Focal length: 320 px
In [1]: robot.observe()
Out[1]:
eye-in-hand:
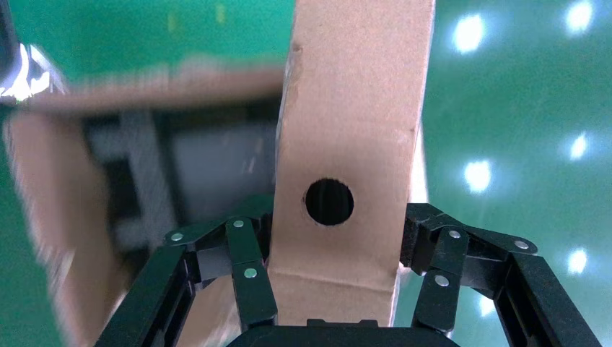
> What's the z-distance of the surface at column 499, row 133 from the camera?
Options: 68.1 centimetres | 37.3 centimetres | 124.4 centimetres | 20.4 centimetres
68.1 centimetres
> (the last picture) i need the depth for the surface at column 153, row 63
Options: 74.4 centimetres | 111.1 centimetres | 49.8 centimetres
49.8 centimetres
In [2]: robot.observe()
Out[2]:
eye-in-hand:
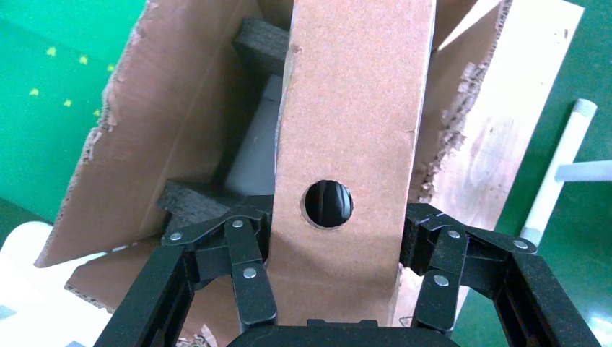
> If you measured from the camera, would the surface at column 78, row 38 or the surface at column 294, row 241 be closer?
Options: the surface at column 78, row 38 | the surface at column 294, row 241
the surface at column 294, row 241
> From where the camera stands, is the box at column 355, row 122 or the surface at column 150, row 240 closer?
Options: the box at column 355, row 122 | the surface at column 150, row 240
the box at column 355, row 122
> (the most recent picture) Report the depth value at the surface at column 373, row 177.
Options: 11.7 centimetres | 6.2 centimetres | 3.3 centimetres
11.7 centimetres
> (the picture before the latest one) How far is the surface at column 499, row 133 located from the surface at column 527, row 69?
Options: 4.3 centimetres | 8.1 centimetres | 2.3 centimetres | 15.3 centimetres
15.3 centimetres
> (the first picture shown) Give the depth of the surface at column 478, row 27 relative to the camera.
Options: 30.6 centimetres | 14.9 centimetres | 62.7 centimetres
62.7 centimetres
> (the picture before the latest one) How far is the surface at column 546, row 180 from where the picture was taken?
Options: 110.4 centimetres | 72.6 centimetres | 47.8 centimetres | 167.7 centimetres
72.6 centimetres
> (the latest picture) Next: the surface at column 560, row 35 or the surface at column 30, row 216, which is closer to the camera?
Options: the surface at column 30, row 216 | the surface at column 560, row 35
the surface at column 30, row 216
